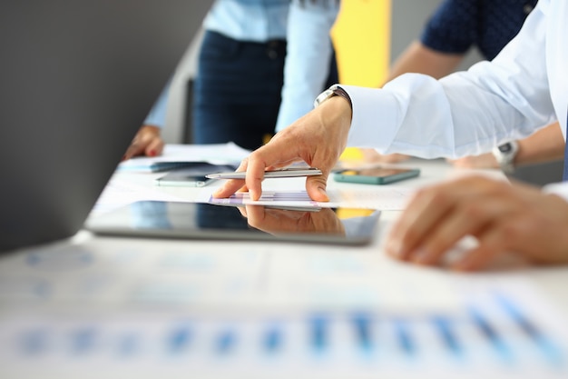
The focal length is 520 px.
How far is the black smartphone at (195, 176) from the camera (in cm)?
89.1
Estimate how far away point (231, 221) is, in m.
0.457
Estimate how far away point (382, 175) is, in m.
0.933
